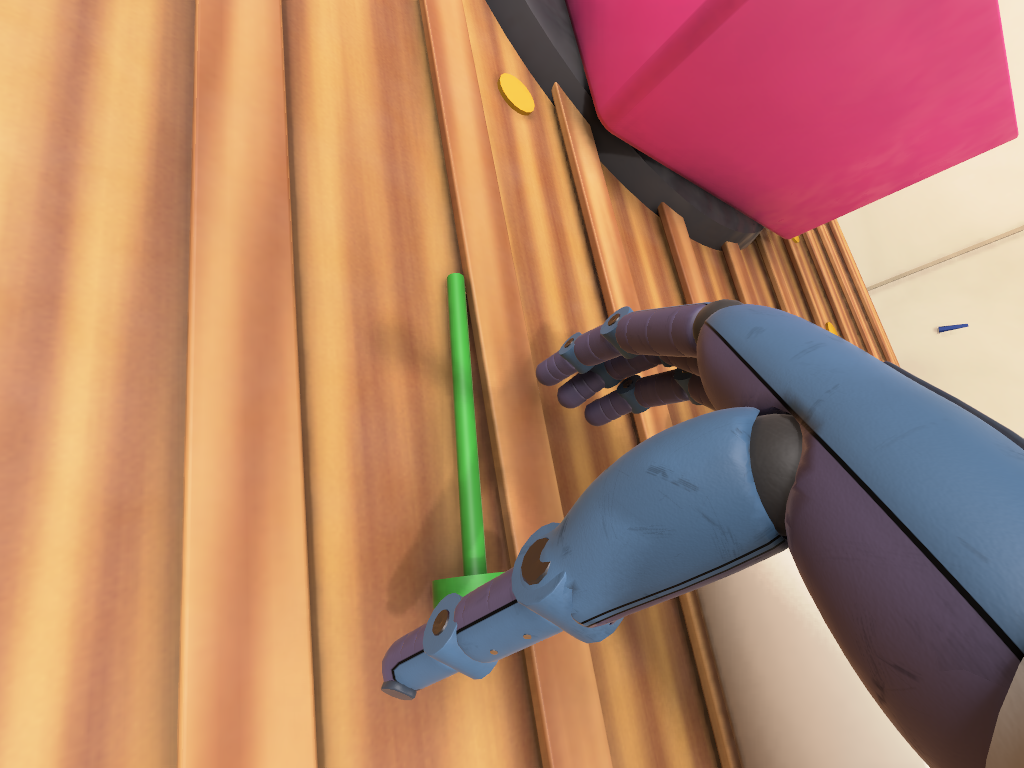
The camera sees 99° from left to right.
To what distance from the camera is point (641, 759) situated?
0.23 m

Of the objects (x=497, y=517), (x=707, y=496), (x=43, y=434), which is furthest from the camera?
(x=497, y=517)

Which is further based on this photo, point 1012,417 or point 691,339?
point 1012,417

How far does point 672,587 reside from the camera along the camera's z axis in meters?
0.09

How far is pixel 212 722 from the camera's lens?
5.02 inches

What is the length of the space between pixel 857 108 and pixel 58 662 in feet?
1.93

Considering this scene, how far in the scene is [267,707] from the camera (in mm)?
136

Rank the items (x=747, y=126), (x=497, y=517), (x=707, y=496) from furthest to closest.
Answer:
(x=747, y=126)
(x=497, y=517)
(x=707, y=496)

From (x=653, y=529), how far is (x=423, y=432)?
0.480ft

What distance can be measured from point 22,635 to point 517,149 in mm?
356

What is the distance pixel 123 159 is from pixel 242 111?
0.169 feet

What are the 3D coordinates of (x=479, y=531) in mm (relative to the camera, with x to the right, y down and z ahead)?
(-14, 63, 190)

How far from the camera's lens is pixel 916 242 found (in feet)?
3.90

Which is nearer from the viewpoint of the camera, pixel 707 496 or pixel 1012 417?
pixel 707 496

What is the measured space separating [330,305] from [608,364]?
0.436 ft

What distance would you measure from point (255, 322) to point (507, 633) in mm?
143

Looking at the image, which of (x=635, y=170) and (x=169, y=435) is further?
(x=635, y=170)

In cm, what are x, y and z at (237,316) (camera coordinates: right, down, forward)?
(-10.3, -2.5, 16.6)

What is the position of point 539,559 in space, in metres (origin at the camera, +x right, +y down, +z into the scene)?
(0.006, 0.041, 0.104)

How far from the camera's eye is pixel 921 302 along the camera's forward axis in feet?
3.86

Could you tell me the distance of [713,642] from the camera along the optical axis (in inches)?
10.47

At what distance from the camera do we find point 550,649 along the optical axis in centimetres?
20.3

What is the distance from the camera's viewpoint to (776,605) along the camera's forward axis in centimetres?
23.6
